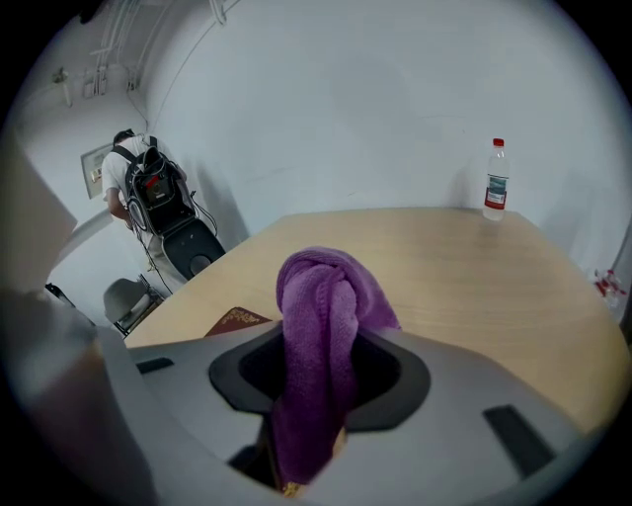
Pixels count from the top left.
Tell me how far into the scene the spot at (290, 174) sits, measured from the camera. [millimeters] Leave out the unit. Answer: 623
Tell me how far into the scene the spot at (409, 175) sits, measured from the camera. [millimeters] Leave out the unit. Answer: 437
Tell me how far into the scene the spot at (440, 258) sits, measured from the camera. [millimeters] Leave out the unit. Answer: 234
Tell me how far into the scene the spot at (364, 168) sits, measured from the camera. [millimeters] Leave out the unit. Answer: 494
